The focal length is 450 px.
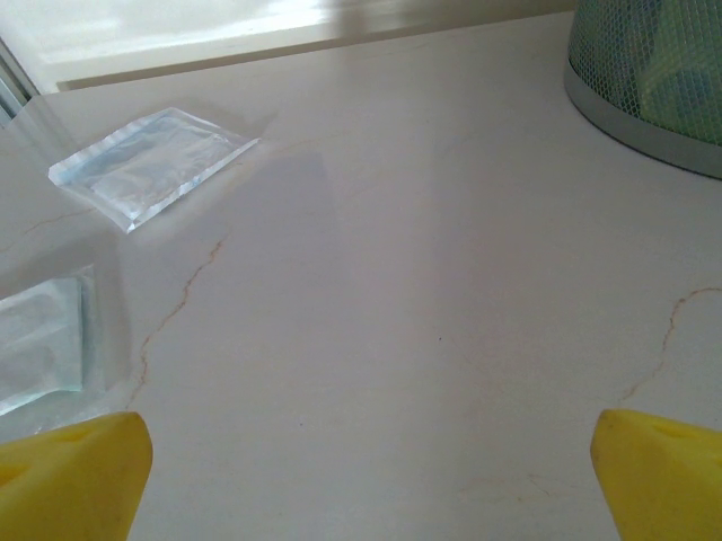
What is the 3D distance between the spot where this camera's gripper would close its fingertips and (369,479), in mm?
62

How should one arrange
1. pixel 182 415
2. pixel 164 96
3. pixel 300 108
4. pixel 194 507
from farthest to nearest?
pixel 164 96 > pixel 300 108 > pixel 182 415 > pixel 194 507

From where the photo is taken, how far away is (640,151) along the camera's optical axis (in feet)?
0.781

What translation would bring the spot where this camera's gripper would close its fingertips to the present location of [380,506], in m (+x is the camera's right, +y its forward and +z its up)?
(0.004, 0.046, -0.040)

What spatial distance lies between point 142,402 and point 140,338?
0.033m

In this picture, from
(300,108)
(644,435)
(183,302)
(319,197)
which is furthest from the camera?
(300,108)

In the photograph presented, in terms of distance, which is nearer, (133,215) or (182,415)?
(182,415)

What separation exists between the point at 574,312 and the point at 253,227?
16.0 cm

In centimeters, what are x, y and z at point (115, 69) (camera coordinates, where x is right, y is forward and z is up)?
(-23.2, 41.5, 19.0)

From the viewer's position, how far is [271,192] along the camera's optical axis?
0.835ft

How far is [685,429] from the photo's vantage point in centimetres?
7.9

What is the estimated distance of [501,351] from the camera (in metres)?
0.170

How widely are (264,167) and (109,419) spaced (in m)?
0.209

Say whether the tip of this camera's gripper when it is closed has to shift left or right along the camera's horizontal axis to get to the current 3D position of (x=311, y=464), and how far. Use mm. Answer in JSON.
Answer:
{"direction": "left", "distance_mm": 19}

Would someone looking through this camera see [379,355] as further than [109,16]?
No

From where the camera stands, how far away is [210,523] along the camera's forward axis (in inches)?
5.60

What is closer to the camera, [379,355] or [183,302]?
[379,355]

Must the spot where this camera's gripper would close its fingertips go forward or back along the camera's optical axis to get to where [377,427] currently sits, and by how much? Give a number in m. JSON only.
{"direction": "forward", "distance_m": 0.063}

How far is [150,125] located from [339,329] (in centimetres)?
22.6

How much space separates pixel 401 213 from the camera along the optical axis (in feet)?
0.751

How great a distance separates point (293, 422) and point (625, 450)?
0.363ft

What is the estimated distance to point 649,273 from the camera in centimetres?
18.5

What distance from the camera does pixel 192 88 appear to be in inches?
14.25

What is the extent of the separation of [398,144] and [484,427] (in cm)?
17.8

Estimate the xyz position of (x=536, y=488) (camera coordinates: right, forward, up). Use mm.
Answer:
(54, 137, -68)

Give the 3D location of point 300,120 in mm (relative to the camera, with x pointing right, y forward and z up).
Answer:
(-42, 305, 103)

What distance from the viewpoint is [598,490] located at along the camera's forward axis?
134mm
